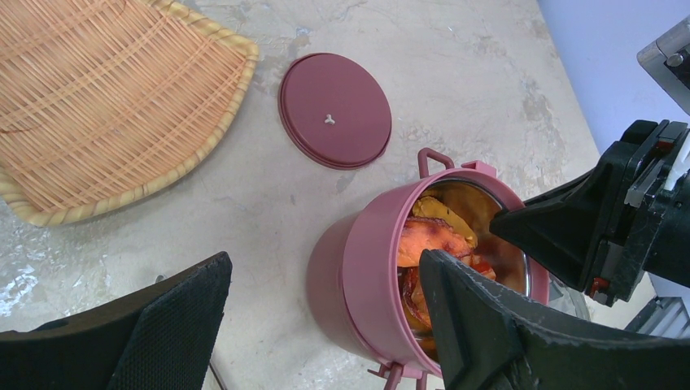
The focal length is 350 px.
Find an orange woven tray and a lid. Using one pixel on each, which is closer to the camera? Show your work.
Orange woven tray: pixel (125, 72), depth ≈ 30.7 cm
Lid: pixel (334, 109), depth ≈ 40.1 cm
Comparison: 30.7 < 40.1
Closer to the camera: orange woven tray
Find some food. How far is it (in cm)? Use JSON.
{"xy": [427, 231], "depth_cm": 26.3}
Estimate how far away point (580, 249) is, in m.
0.223
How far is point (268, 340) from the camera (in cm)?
32.3
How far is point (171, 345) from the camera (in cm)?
9.1
